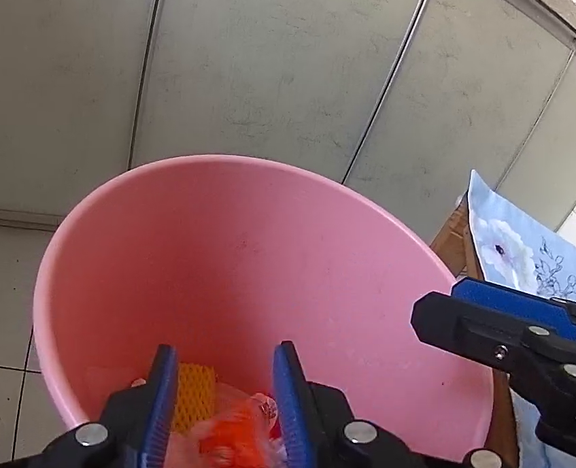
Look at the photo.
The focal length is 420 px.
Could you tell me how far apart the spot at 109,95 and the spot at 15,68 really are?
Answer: 16.1 cm
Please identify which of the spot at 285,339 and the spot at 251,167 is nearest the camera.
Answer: the spot at 251,167
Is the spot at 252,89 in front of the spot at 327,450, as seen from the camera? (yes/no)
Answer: no
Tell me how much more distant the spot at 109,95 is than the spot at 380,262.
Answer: 31.6 cm
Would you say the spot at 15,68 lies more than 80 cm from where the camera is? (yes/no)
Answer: no
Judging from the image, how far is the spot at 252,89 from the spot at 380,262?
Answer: 45.8 cm
